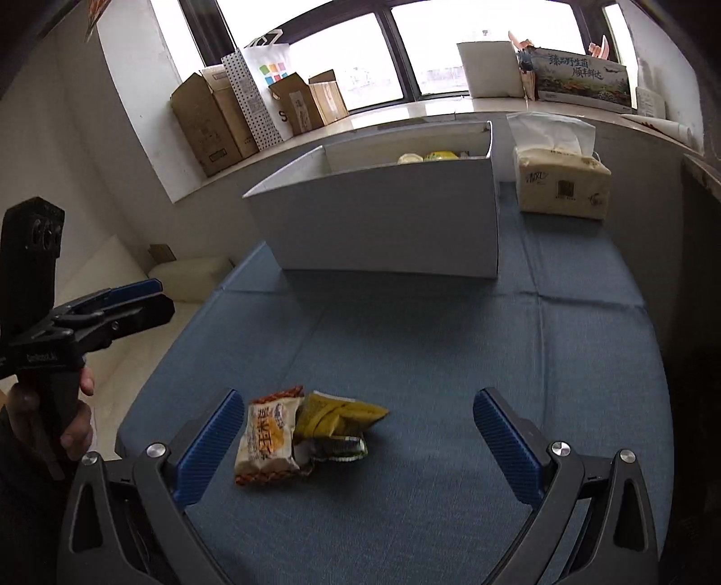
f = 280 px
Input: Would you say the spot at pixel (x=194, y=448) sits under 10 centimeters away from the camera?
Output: yep
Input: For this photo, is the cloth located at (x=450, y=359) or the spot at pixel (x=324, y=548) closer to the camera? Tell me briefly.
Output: The spot at pixel (x=324, y=548), by the look of it.
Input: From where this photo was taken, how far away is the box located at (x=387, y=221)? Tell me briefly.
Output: Close to 25 centimeters.
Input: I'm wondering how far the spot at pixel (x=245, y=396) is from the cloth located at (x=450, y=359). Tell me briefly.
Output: Close to 19 centimeters.
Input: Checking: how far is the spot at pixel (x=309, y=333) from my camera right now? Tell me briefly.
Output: Its depth is about 27 centimeters.
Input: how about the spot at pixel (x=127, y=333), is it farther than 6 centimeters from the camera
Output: yep
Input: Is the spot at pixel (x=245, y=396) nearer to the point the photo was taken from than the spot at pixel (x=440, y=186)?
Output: nope
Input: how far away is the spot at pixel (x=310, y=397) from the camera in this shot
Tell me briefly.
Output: Estimated at 18 centimeters.
